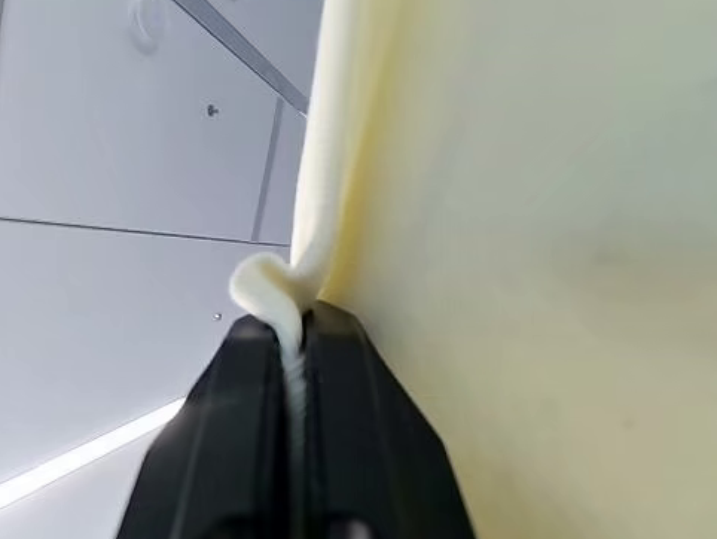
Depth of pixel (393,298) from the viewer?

9.9cm from the camera.

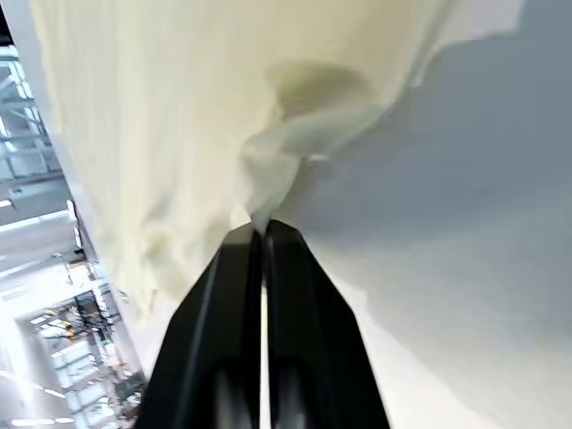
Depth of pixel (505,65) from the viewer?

6.2cm from the camera.

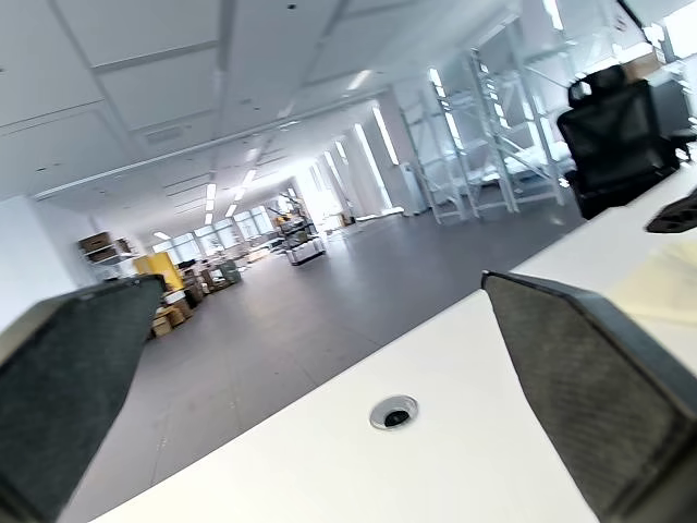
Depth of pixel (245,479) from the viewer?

40.8cm from the camera.

